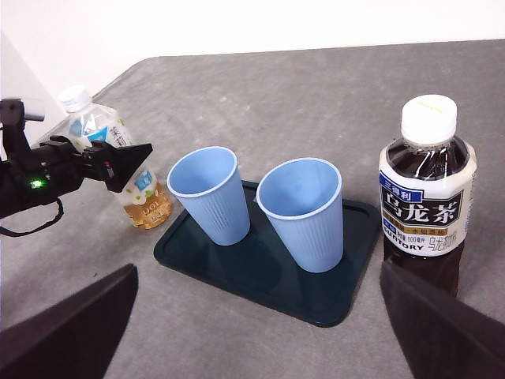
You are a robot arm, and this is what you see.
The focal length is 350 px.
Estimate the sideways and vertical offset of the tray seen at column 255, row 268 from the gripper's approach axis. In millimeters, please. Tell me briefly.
You'd move 4 mm to the left and 159 mm down.
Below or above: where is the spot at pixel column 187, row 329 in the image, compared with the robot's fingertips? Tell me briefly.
The spot at pixel column 187, row 329 appears below the robot's fingertips in the image.
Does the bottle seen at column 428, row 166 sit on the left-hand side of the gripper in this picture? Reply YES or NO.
NO
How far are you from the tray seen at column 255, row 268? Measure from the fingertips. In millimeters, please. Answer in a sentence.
Distance from the claw tips to the tray seen at column 255, row 268 is estimated at 287 mm.
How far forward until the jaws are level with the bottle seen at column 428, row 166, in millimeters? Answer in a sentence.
Projected onto the approach axis, the distance from the fingertips to the bottle seen at column 428, row 166 comes to 105 mm.
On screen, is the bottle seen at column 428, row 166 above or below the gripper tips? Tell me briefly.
The bottle seen at column 428, row 166 appears above the gripper tips in the image.
